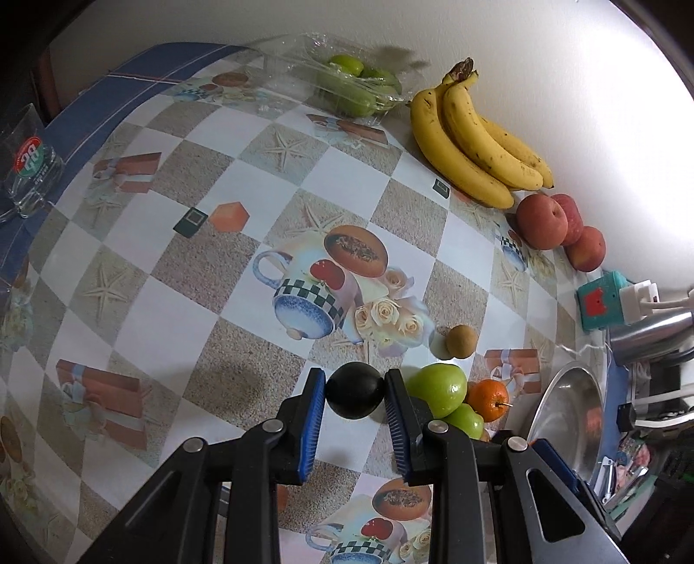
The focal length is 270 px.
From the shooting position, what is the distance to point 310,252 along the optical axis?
197 mm

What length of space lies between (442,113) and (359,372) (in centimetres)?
28.8

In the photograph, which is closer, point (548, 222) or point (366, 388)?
point (366, 388)

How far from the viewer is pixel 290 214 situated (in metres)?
0.199

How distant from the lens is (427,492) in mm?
172

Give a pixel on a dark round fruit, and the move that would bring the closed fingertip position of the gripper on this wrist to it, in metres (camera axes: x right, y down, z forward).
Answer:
(355, 396), offset (0.002, 0.005, -0.017)

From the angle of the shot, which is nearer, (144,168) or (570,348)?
(144,168)

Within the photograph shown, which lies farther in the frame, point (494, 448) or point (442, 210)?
point (442, 210)

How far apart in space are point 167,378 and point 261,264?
0.105 m

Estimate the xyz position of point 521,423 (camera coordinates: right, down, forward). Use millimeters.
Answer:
(176, 122, 217)

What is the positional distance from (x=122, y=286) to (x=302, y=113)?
24.7 centimetres

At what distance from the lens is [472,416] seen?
0.538ft

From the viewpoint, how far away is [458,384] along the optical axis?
165mm

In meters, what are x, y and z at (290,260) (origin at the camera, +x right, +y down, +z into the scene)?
(-0.045, -0.033, 0.190)

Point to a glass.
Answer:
[31, 174]

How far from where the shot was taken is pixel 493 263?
0.822 ft

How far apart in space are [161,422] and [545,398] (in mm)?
319

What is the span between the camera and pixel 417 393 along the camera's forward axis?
0.537ft

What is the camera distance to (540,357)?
24.5 centimetres
